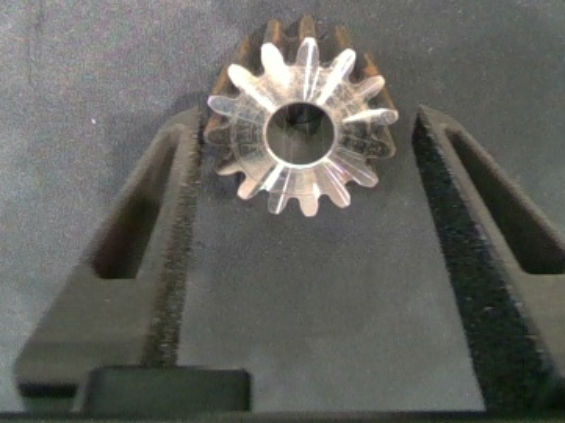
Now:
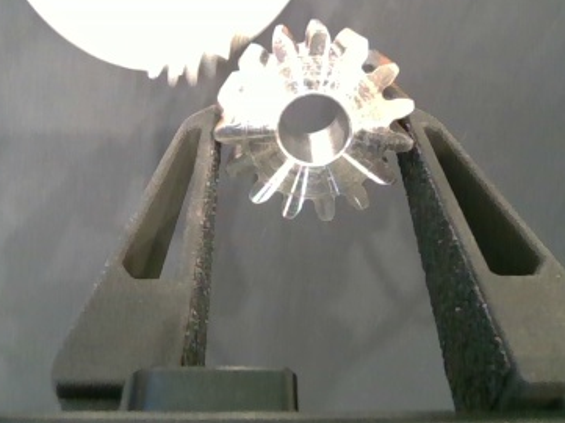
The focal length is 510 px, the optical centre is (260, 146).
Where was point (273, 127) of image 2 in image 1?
moved
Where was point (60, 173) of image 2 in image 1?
out of view
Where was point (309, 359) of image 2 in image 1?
[350, 311]
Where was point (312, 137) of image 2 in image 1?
moved
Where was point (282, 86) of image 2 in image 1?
moved
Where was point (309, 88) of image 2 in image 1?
moved
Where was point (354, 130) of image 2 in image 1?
moved
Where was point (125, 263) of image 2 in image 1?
on the gripper
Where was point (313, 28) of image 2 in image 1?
moved
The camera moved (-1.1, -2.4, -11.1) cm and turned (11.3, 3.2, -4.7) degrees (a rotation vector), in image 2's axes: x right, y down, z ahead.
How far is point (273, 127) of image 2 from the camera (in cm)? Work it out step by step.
Same point in image 1: it moved, so can't triangulate
Depth ≈ 10.6 cm
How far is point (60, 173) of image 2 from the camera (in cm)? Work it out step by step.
Same point in image 1: out of view, so can't triangulate
Depth ≈ 24.3 cm
